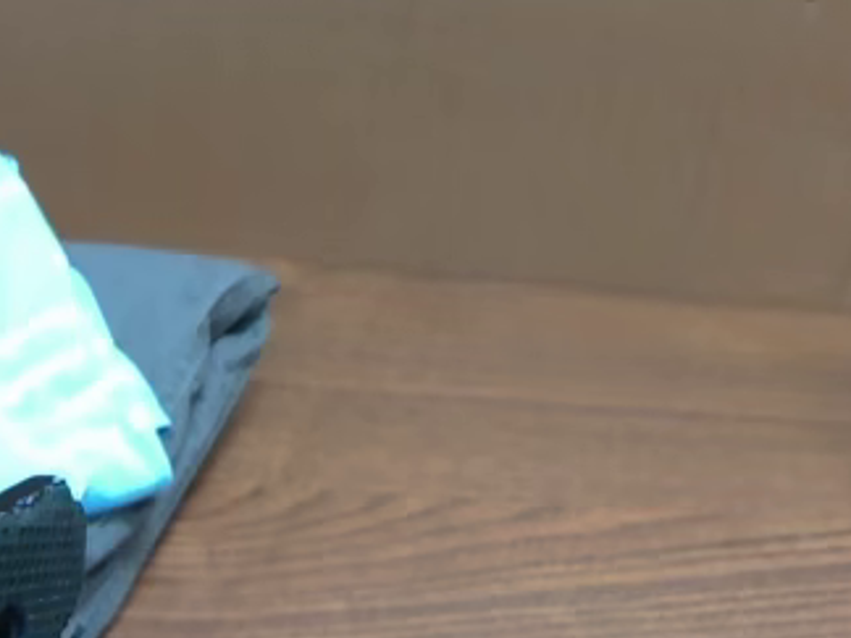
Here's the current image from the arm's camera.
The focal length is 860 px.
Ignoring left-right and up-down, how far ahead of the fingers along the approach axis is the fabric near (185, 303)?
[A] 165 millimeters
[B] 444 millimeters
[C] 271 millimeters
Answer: C
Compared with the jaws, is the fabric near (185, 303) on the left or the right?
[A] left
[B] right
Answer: A
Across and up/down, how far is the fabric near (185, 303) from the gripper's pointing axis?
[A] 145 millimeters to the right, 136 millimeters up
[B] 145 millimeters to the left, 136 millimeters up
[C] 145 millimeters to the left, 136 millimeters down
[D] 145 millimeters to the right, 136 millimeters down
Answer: C
